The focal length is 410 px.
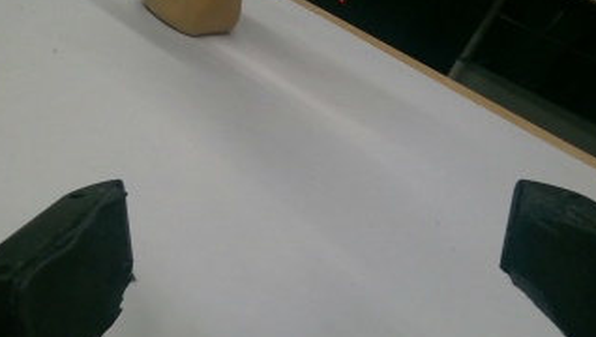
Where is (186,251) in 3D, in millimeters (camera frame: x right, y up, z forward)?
(-44, -33, 159)

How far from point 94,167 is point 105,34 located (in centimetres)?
13.9

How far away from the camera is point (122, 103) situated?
219 mm

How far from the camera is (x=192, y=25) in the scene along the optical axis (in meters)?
0.304

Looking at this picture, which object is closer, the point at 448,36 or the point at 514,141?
the point at 514,141

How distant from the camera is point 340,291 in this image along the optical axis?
0.170 metres

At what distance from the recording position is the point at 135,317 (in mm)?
133

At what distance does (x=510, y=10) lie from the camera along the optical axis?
149.5 centimetres

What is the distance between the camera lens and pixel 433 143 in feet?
0.999

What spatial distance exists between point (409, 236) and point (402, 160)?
0.233ft

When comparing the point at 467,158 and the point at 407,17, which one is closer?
the point at 467,158

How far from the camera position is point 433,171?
0.892ft

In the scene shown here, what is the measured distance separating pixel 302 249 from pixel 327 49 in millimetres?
255

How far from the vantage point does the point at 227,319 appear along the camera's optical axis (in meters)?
0.143

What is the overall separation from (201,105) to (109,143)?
0.065m

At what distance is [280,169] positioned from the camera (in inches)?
8.67

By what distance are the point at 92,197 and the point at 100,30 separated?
23.8 cm

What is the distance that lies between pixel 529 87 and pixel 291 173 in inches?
64.94

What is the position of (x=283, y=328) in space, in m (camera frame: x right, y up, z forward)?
(-0.005, -0.059, 0.148)

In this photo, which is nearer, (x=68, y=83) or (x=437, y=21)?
(x=68, y=83)

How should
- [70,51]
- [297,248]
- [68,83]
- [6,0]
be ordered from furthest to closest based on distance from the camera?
1. [6,0]
2. [70,51]
3. [68,83]
4. [297,248]

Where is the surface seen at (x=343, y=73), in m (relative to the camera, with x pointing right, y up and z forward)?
(0.039, 0.081, 0.352)

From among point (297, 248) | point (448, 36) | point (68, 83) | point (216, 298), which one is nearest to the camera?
point (216, 298)
